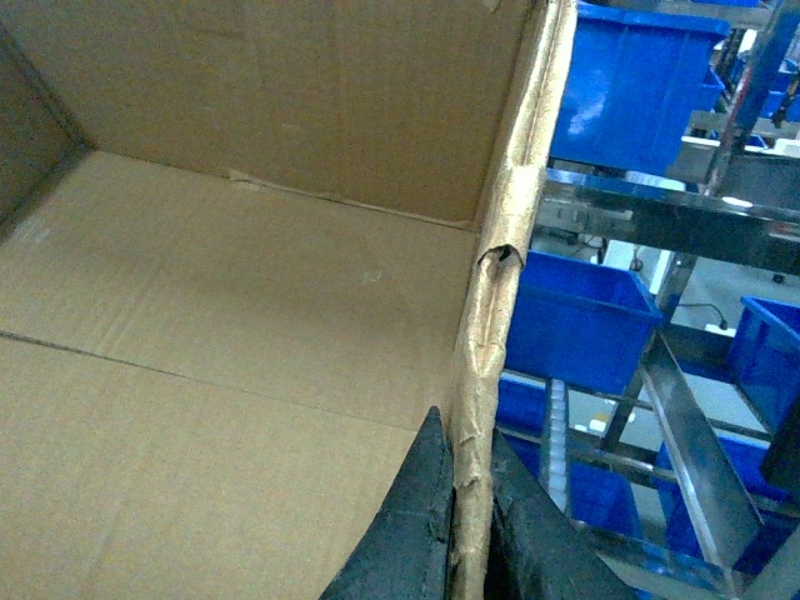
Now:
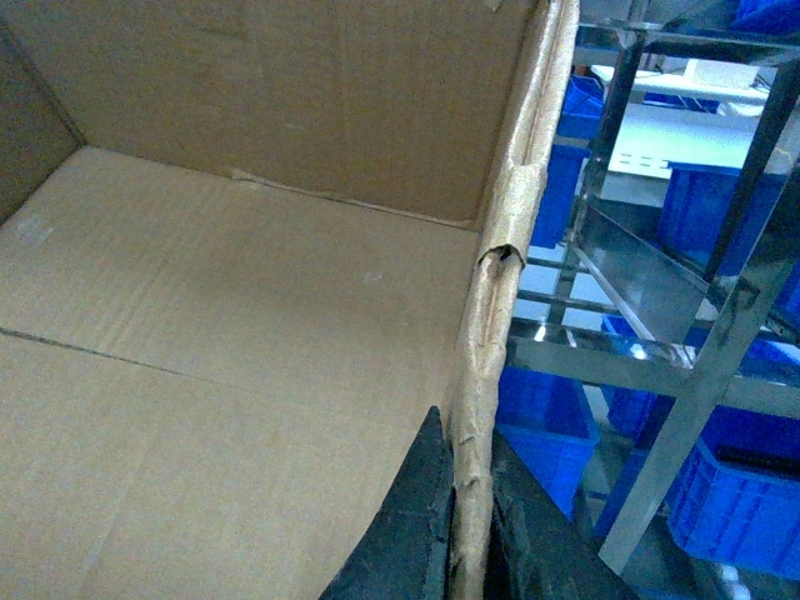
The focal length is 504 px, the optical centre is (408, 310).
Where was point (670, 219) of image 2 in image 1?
[737, 352]
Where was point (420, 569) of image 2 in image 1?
on the gripper
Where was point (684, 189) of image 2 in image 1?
[752, 330]
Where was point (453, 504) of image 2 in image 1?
on the gripper
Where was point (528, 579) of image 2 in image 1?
on the gripper
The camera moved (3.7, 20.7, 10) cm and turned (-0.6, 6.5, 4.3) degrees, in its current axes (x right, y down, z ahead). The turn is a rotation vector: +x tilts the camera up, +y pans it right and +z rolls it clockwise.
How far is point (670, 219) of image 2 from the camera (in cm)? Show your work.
In image 1: (737, 352)
Lens distortion: small
With the camera's turn undone = (737, 352) rotated by (0.6, -6.5, -4.3) degrees = (662, 323)
Parallax in y = 323 - 219 = 104 px
Pixels from centre = 323 - 310 = 13 px
Depth = (focal length * move down - pixels from centre * move ahead) / parallax = (504 * 20.7 - 13 * 10) / 104 = (10432.8 - 130) / 104 = 10302.8 / 104 = 99.1 cm
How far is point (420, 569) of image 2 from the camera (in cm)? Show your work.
In image 1: it moves with the camera, so can't triangulate
Depth ≈ 6.2 cm
